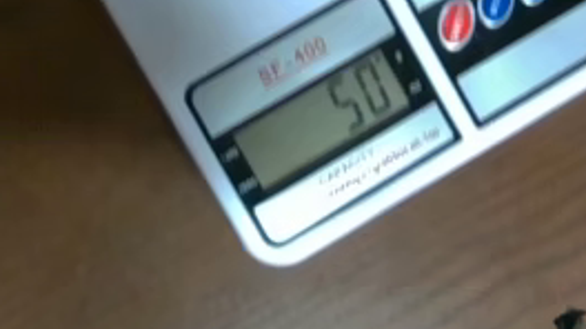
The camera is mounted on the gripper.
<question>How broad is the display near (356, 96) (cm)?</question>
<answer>I'd estimate 1.8 cm.</answer>
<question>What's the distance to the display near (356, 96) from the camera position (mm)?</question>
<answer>It's about 215 mm away.</answer>
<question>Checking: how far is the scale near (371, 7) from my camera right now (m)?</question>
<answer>Maybe 0.216 m.</answer>
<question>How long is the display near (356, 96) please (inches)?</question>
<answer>Maybe 2.0 in.</answer>
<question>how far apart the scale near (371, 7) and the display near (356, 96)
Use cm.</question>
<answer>About 2.7 cm apart.</answer>
